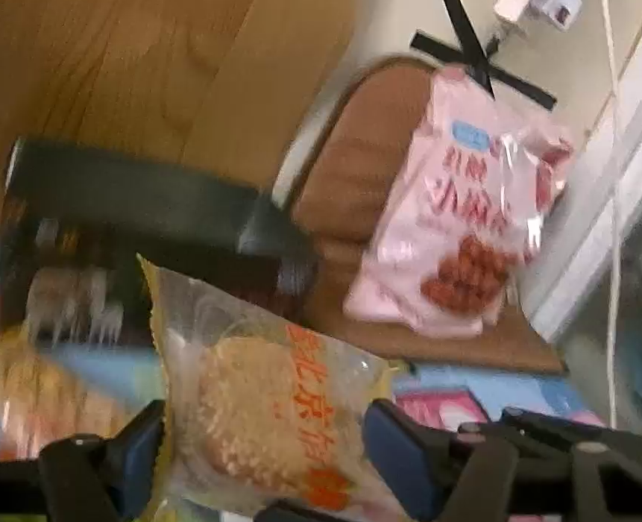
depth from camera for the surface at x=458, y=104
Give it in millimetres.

Around 430 mm.

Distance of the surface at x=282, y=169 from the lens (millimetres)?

About 490 mm.

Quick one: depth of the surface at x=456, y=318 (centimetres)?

Maybe 52.1 cm.

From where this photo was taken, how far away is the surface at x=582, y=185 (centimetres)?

The camera is 66.9 cm from the surface at x=582, y=185.

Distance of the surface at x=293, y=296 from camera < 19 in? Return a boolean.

True

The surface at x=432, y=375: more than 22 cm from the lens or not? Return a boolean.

True

